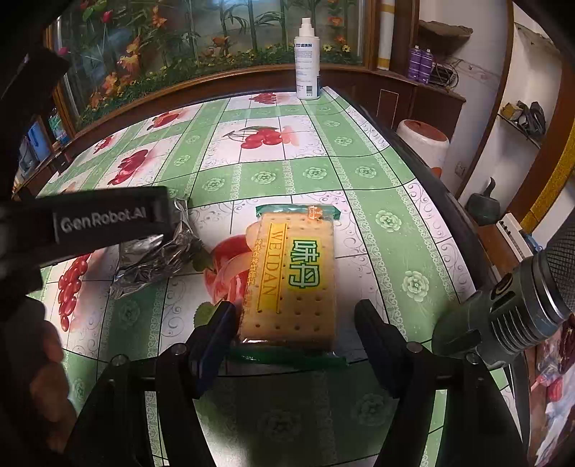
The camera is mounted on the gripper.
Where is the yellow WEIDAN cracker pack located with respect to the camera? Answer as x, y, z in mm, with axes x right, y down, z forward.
(-1, 16, 124)
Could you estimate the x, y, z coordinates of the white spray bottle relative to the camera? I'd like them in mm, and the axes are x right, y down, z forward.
(24, -327, 285)
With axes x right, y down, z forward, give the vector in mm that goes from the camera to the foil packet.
(-87, 8, 123)
